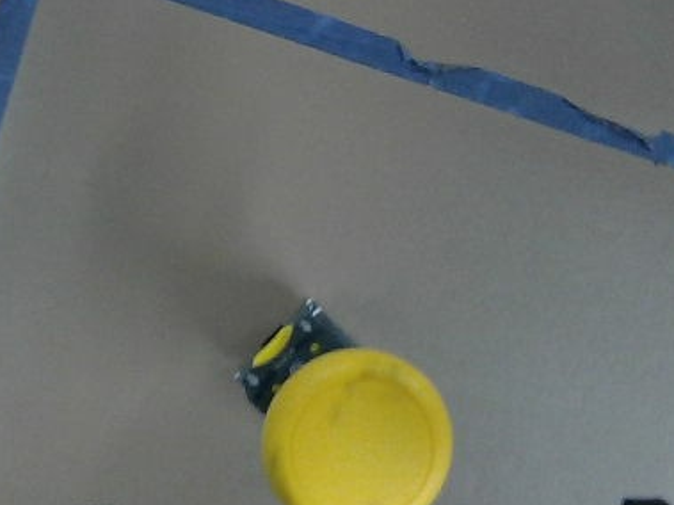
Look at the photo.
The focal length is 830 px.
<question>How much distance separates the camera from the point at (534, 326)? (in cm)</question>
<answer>~24.4 cm</answer>
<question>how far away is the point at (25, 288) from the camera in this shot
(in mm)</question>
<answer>~224 mm</answer>
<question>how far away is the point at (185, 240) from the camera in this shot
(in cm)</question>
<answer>~22.9 cm</answer>
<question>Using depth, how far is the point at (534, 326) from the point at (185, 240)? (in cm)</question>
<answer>~10.4 cm</answer>
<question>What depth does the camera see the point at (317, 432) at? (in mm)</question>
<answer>~167 mm</answer>
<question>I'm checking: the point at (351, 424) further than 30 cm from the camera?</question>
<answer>no</answer>
